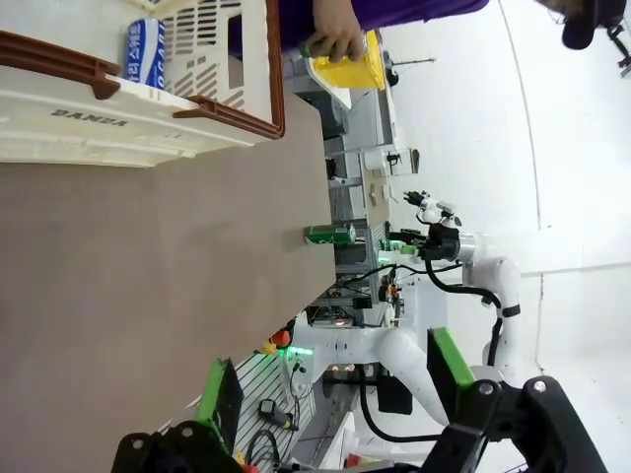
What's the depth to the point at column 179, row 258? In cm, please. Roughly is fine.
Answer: around 49 centimeters
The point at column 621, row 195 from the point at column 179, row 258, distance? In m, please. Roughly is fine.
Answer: around 5.42 meters
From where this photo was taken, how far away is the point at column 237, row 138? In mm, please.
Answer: around 337 millimeters
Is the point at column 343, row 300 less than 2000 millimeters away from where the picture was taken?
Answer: no
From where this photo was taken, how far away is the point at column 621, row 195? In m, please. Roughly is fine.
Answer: around 3.63 meters
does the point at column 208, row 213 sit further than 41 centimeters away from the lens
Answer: yes
